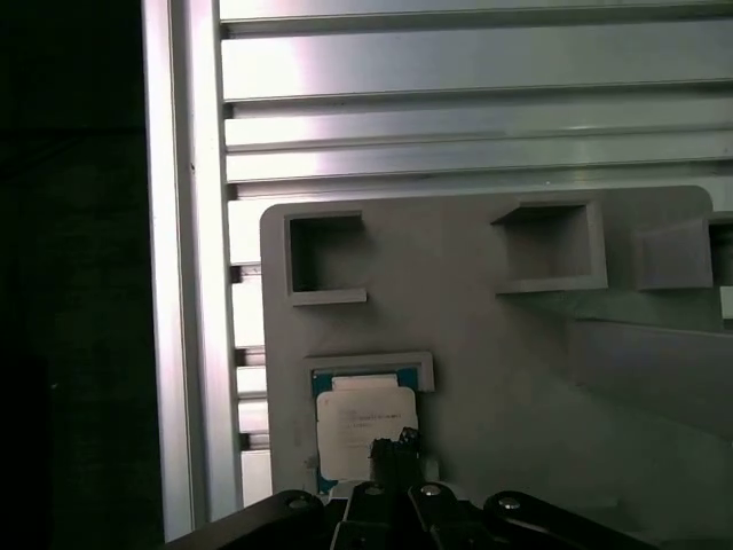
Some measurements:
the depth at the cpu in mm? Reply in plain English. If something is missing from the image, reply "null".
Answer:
The cpu appears at a camera distance of 195 mm.
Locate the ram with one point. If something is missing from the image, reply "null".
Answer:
null
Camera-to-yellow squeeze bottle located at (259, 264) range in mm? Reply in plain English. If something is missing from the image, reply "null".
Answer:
null
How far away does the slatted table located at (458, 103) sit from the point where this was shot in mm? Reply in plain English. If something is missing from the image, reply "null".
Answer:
Relative to the camera, the slatted table located at (458, 103) sits at a depth of 223 mm.
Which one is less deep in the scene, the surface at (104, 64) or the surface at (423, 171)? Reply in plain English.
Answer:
The surface at (104, 64) and the surface at (423, 171) differ in depth, and the closer of them is the surface at (423, 171).
